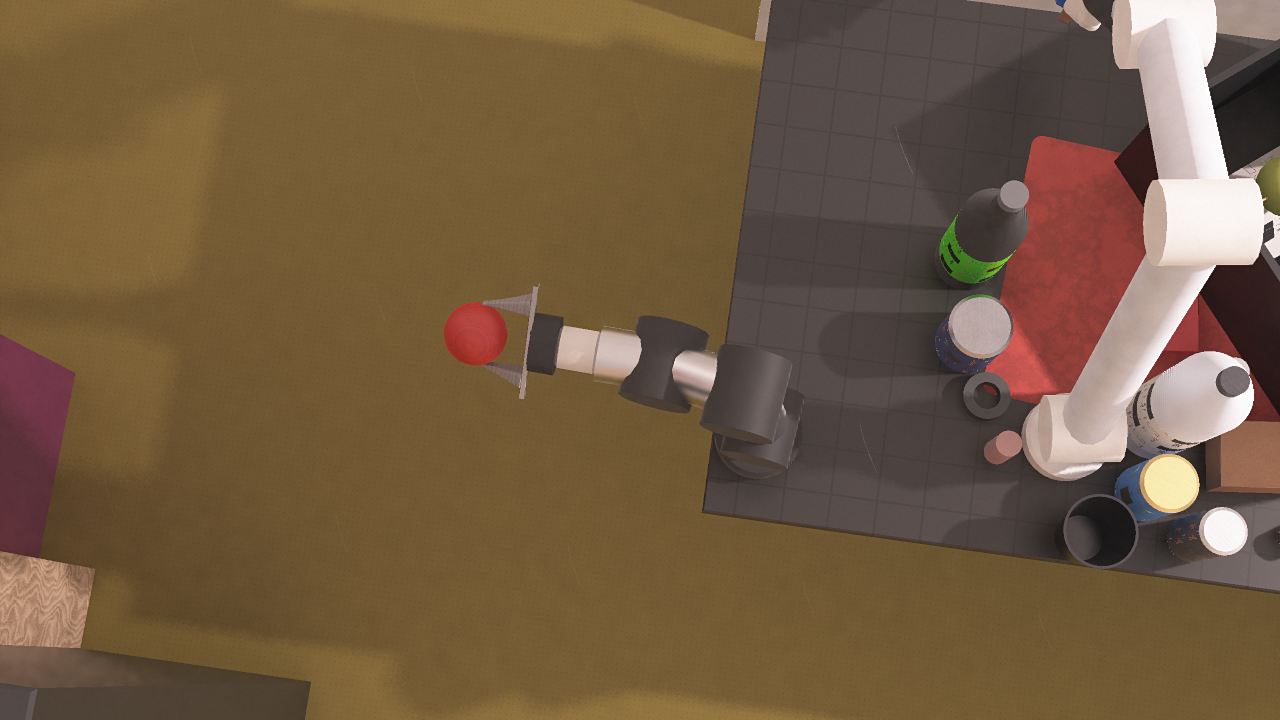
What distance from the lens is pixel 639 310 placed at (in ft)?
9.183

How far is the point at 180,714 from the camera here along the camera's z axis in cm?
197.8

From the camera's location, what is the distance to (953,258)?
2083 millimetres

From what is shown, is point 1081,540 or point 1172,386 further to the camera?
point 1081,540

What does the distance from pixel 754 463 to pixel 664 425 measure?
711 millimetres

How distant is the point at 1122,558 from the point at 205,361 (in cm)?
144.5

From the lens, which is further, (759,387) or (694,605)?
(694,605)

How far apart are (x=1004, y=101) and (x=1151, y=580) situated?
88.1 cm

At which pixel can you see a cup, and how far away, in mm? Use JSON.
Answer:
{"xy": [1097, 532], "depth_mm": 2123}

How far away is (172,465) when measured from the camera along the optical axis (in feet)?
9.069

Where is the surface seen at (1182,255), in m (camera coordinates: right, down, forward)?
(0.469, -0.090, 1.572)

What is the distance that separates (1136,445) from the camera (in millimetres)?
2107

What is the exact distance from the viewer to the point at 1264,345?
207.9 cm

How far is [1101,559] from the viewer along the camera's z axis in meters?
2.079

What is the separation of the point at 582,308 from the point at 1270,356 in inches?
42.78

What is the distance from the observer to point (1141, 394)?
6.708 feet

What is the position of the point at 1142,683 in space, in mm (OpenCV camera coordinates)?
(745, 480, 2696)

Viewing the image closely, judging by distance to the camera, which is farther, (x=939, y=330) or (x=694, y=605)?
(x=694, y=605)
